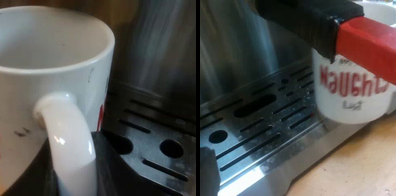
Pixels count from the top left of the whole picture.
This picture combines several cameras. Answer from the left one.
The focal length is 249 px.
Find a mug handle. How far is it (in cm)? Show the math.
Position in the image: (72, 139)
Edges: (50, 151), (92, 138)
Size in the image = √((92 − 50)² + (151 − 138)²) = 44 px
Real size ≈ 1.6 cm
Distance from the camera = focal length × real size / size in the image = 249 × 1.6 / 44 = 9.1 cm
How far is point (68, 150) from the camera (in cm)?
8.9
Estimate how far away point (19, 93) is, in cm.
11.8
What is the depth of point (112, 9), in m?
0.223
